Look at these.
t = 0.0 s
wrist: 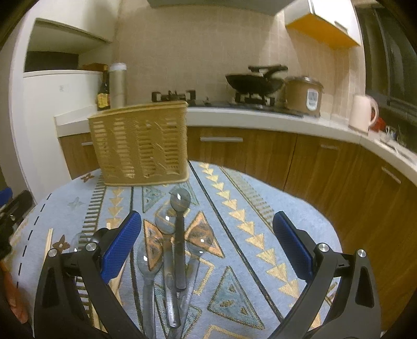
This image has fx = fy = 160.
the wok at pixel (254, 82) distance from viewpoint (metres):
0.63
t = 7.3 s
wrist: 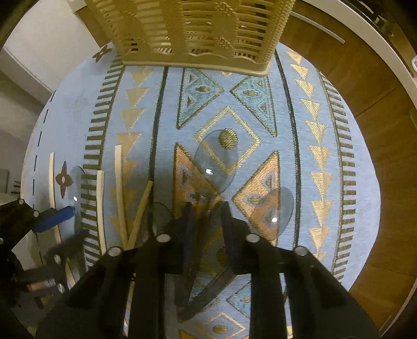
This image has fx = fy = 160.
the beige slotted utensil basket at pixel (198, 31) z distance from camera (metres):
0.10
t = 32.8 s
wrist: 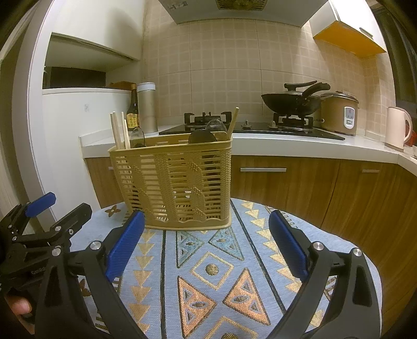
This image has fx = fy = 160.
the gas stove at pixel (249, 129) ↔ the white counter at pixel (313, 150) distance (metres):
0.23
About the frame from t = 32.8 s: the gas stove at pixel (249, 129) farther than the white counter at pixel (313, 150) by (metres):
0.12
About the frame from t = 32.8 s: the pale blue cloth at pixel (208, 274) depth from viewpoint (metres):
0.18
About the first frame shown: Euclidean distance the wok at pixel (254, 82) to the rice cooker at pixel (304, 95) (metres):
0.38
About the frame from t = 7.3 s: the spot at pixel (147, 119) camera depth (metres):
0.14
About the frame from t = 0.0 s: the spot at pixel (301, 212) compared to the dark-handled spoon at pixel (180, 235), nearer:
dark-handled spoon at pixel (180, 235)
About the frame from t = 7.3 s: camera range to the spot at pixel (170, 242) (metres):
0.08
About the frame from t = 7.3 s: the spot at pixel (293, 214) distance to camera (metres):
0.13
